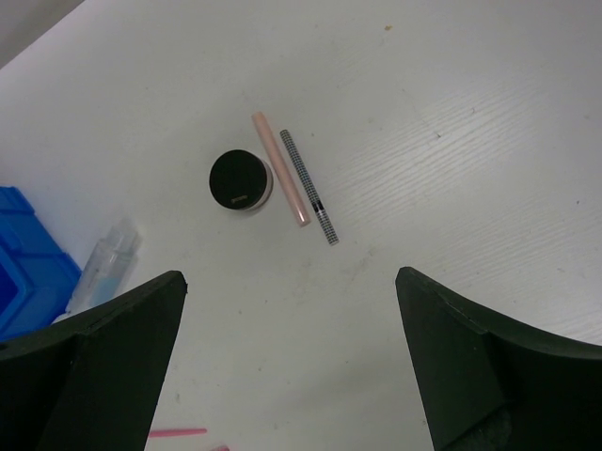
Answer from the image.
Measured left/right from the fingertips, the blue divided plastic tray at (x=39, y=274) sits 286 mm to the left.
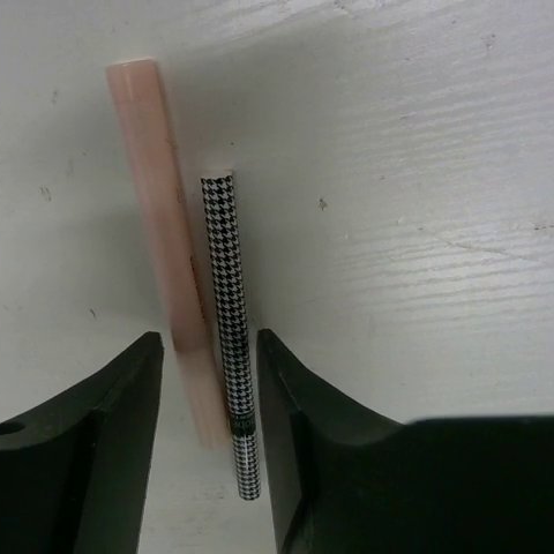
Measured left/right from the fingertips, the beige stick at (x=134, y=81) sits 19 mm to the left.
